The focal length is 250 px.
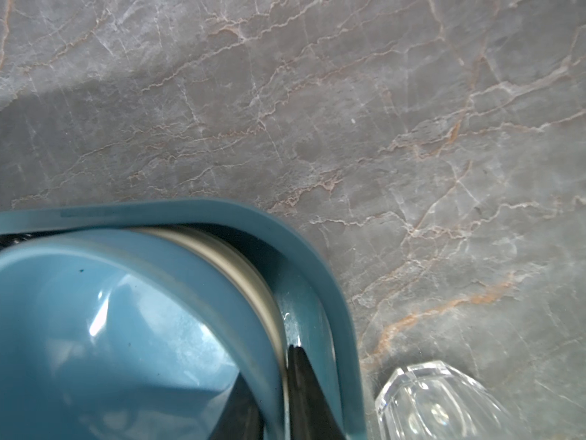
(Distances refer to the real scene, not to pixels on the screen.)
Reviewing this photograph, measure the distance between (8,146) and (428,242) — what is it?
0.930 ft

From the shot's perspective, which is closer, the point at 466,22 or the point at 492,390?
the point at 466,22

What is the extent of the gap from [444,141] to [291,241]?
114mm

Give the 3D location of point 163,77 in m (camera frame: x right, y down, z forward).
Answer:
(-0.080, -0.081, 0.144)

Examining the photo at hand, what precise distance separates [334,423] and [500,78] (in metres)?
0.166

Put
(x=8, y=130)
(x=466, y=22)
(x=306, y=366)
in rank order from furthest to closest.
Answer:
(x=8, y=130)
(x=466, y=22)
(x=306, y=366)

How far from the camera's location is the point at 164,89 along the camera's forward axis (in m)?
0.145

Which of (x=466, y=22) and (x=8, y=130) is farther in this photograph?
(x=8, y=130)

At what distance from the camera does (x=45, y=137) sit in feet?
0.506

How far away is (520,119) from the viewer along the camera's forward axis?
0.137 m

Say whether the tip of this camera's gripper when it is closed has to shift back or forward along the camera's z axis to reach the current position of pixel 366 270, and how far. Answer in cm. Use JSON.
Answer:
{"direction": "forward", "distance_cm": 5.9}

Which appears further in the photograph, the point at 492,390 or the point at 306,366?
the point at 492,390

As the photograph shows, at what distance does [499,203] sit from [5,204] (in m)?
0.323

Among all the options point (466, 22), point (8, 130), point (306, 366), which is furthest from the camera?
point (8, 130)

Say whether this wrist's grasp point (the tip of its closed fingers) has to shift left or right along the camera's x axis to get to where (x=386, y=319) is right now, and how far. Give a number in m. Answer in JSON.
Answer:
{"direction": "right", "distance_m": 0.065}

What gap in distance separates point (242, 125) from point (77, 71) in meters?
0.114

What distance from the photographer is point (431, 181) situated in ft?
0.471

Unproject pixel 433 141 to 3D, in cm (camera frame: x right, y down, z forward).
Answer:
(7.6, -4.0, 14.1)

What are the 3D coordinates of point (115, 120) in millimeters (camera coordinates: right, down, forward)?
(-115, -60, 150)

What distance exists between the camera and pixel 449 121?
5.46 inches

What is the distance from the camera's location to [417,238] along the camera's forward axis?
148 mm

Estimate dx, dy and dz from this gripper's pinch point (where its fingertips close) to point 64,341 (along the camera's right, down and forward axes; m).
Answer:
(-0.089, -0.001, 0.003)

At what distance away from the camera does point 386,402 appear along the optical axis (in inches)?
6.44

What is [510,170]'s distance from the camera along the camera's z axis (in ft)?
0.461

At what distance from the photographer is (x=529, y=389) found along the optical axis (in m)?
0.157

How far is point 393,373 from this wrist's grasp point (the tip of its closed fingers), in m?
0.105

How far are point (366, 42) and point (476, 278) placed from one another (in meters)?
0.138
